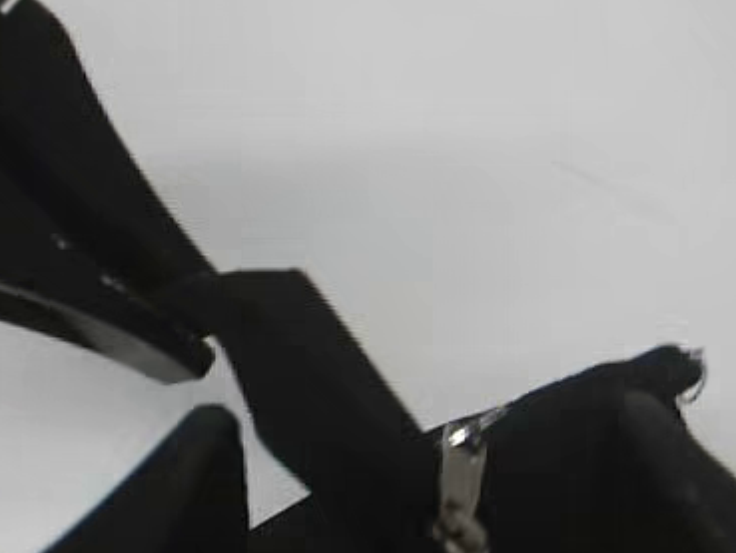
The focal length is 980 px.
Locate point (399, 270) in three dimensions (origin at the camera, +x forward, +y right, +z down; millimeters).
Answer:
(388, 13, -2)

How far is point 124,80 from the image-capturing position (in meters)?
0.404

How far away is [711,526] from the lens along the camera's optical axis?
86mm

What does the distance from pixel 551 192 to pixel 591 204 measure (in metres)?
0.018

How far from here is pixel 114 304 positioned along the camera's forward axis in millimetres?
197

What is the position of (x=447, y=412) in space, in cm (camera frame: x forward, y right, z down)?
(36.8, 3.0, 5.1)

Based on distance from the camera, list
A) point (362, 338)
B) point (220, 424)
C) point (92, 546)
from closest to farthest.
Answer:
point (92, 546) < point (220, 424) < point (362, 338)

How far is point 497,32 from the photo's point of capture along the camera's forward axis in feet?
1.431

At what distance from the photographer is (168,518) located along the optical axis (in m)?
0.091

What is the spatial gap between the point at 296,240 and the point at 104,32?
119 mm

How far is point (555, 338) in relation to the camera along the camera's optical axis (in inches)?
15.14

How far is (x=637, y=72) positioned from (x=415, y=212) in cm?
12.8

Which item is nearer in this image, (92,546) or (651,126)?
(92,546)

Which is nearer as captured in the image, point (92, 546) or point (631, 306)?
point (92, 546)

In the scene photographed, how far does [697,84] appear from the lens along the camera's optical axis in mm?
439

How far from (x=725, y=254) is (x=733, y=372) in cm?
5.2

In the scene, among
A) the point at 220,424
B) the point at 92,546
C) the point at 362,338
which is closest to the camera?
the point at 92,546

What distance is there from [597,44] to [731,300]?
0.131m

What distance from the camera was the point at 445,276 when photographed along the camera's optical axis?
389 mm

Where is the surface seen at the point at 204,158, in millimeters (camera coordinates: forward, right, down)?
(397, -65, -47)

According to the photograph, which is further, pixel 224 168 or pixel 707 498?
pixel 224 168

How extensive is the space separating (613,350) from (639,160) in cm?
9.0

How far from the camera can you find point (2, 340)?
0.359 metres
